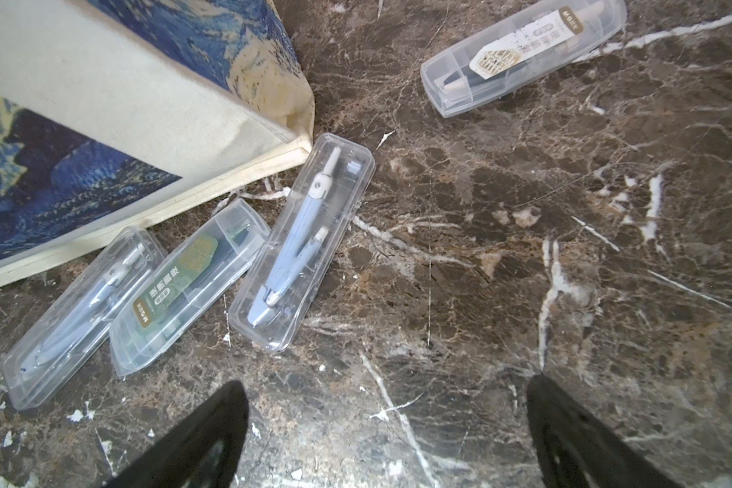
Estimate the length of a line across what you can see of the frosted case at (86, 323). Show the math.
Physical span ≈ 4.8 cm
Edges: (58, 298), (103, 339)
Apparent span = √((103 − 58)² + (339 − 298)²) = 61 px
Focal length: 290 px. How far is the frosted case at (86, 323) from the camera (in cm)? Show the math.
Depth = focal length × physical span / apparent span = 290 × 4.8 / 61 = 22.8 cm
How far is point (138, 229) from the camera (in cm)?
22.4
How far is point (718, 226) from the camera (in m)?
0.162
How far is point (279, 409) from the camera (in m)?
0.186
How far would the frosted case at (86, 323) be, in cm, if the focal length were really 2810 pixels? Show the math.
Depth = focal length × physical span / apparent span = 2810 × 4.8 / 61 = 221.1 cm
